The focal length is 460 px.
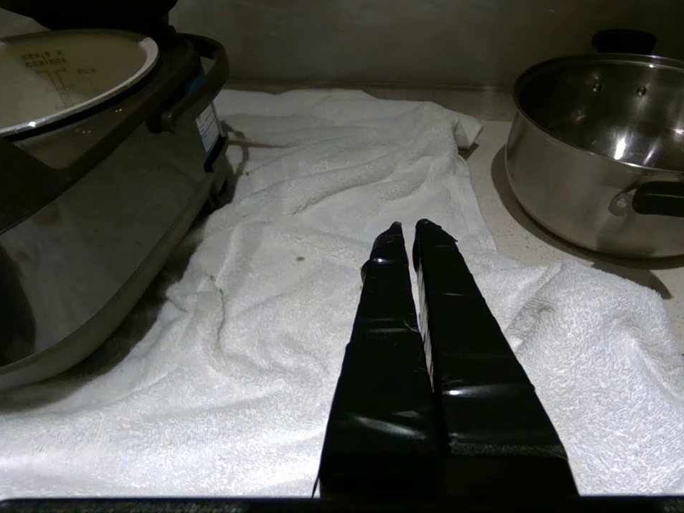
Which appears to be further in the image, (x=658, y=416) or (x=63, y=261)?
(x=63, y=261)

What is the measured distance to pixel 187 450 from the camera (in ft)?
1.038

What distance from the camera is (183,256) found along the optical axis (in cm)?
45.4

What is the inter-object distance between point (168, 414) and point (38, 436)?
87mm

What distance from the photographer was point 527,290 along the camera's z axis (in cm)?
33.5

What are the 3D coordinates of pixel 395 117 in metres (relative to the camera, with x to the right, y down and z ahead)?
(0.071, -0.182, 0.598)

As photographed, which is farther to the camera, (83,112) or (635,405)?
(83,112)

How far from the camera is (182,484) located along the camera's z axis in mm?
302

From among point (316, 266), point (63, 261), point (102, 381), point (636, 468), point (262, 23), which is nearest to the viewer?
point (636, 468)

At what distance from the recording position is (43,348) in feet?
1.037

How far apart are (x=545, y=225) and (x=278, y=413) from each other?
30.2 centimetres

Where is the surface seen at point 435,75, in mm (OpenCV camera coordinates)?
(134, -257, 642)

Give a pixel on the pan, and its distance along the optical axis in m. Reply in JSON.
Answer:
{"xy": [643, 142], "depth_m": 0.497}

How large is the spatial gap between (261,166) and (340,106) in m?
0.153

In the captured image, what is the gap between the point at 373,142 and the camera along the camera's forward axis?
1.825 ft

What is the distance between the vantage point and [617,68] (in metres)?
0.498

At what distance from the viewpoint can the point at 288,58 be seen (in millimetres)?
671

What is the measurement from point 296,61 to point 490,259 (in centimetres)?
44.5
